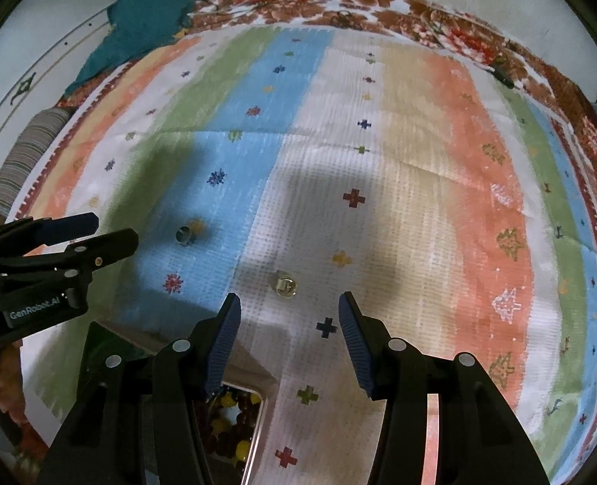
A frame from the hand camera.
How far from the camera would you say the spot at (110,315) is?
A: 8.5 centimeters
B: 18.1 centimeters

B

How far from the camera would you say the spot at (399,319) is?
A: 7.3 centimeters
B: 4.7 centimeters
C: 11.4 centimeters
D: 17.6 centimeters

D

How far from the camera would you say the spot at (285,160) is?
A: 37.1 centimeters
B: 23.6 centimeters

B

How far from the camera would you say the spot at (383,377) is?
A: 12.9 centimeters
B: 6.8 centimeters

B

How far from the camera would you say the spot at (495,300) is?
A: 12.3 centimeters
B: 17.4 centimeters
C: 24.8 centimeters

B

